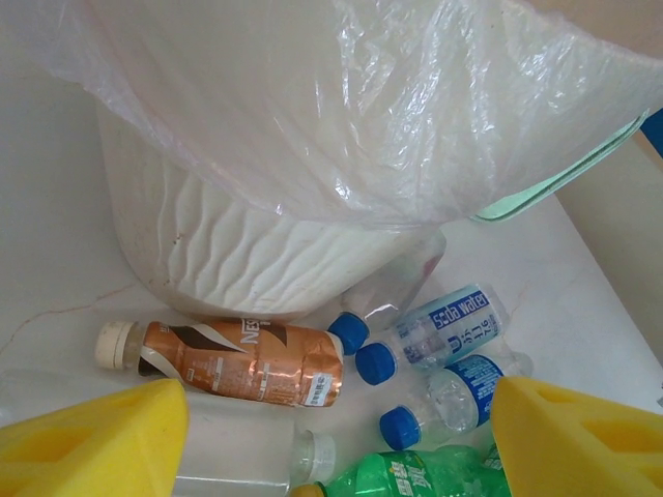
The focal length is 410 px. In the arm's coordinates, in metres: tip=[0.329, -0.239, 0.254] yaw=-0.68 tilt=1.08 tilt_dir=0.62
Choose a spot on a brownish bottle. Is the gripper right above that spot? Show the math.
Brownish bottle: pixel (238, 362)
Going straight down, the gripper lands at: (198, 463)
Offset right in the image: about 0.016 m
Offset up in the image: about 0.060 m
Image right, in the arm's axes = (cos(yaw), sin(yaw)) = (cos(-0.68), sin(-0.68)) = (0.778, -0.629)
Image up, in the arm's axes = (-sin(yaw), cos(yaw)) = (0.629, 0.778)
Move = offset right * image right + offset up * image up = 0.016 * (0.778, -0.629) + 0.060 * (0.629, 0.778) = (0.050, 0.037) m
Target = tip + move = (0.329, -0.239) + (0.050, 0.037) = (0.379, -0.202) m
Length of the move = sqrt(0.050^2 + 0.037^2) = 0.062 m
Lined up (within 0.02 m)? 0.062 >= 0.02, so no
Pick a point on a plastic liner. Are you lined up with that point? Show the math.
Plastic liner: pixel (363, 114)
Going straight down, the gripper lands at: (198, 463)
Offset right in the image: about -0.006 m (as if seen from straight overhead; perspective puts the point's pixel right of the landing spot)
Offset up in the image: about 0.063 m
Image right, in the arm's axes = (cos(yaw), sin(yaw)) = (cos(-0.68), sin(-0.68)) = (0.778, -0.629)
Image up, in the arm's axes = (-sin(yaw), cos(yaw)) = (0.629, 0.778)
Move = offset right * image right + offset up * image up = -0.006 * (0.778, -0.629) + 0.063 * (0.629, 0.778) = (0.035, 0.053) m
Target = tip + move = (0.329, -0.239) + (0.035, 0.053) = (0.364, -0.186) m
Length of the move = sqrt(0.035^2 + 0.053^2) = 0.064 m
Lined up (within 0.02 m)? 0.064 >= 0.02, so no
